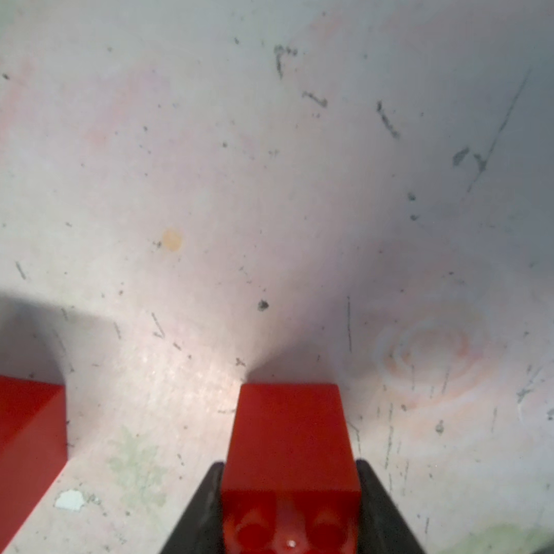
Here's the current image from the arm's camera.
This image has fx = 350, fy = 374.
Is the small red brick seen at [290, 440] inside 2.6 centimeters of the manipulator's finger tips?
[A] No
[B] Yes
[B]
